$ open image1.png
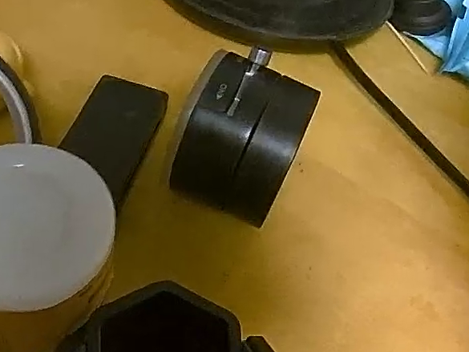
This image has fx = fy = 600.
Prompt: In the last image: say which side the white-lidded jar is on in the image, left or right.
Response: Left

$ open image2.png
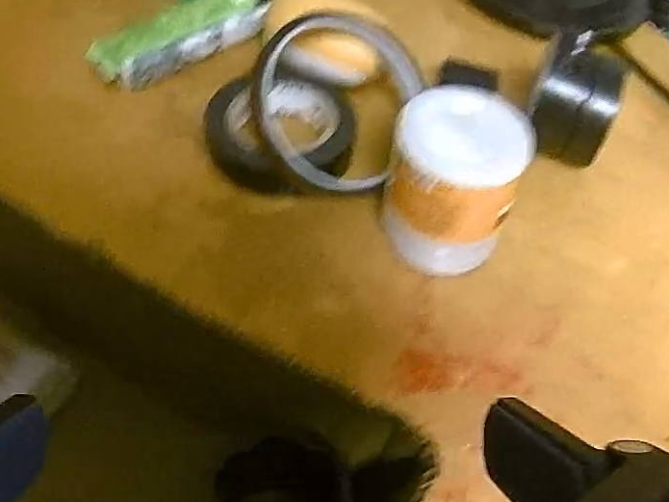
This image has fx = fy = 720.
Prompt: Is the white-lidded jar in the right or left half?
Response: Right

